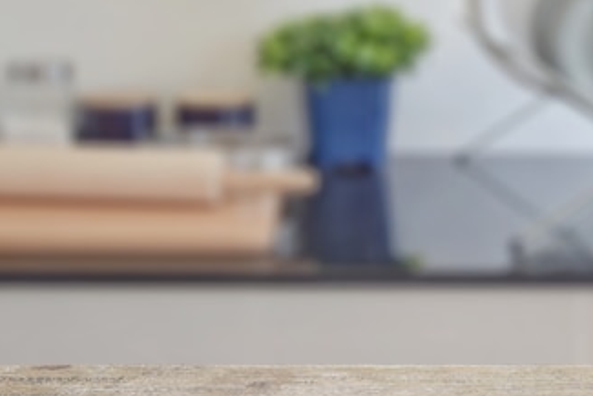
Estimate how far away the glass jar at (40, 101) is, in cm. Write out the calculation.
Endpoints: (35, 59), (35, 143)
Physical span ≈ 11.0 cm
Apparent span = 143 - 59 = 84 px
Focal length ≈ 1250 px
Depth = focal length · physical span / apparent span = 1250 · 11.0 / 84 = 163.7 cm
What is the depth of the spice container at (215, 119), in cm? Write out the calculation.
Endpoints: (174, 119), (257, 119)
Physical span ≈ 11.0 cm
Apparent span = 257 - 174 = 83 px
Depth = focal length · physical span / apparent span = 1250 · 11.0 / 83 = 165.7 cm
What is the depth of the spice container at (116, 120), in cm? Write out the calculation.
Endpoints: (76, 117), (157, 117)
Physical span ≈ 10.7 cm
Apparent span = 157 - 76 = 81 px
Depth = focal length · physical span / apparent span = 1250 · 10.7 / 81 = 165.1 cm
